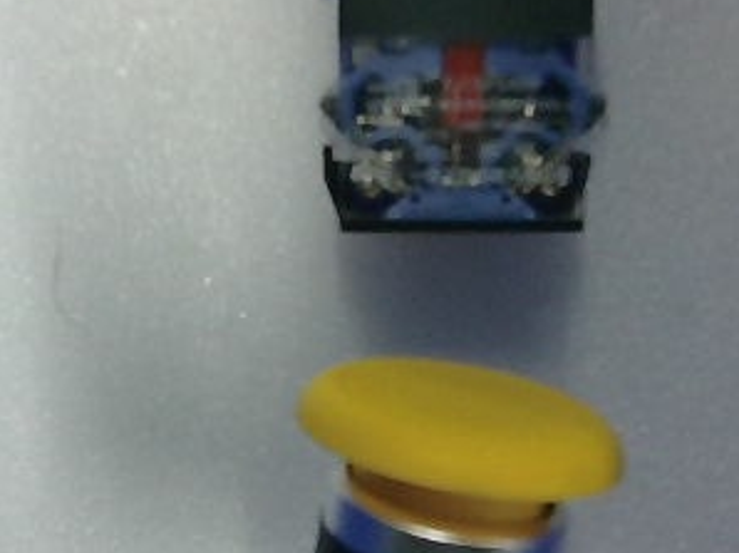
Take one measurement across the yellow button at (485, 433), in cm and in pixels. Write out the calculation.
True span: about 4.0 cm
Endpoints: (301, 400), (620, 458)
Span in pixels = sqrt((620 - 301)^2 + (458 - 400)^2) = 324 px
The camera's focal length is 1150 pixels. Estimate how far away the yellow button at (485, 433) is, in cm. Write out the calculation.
Depth = focal length * true span / span in pixels = 1150 * 4.0 / 324 = 14.2 cm
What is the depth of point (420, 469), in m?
0.135
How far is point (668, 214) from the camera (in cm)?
18.3
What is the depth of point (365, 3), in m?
0.149
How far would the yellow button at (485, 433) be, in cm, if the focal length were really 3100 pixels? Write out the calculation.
Depth = focal length * true span / span in pixels = 3100 * 4.0 / 324 = 38.3 cm
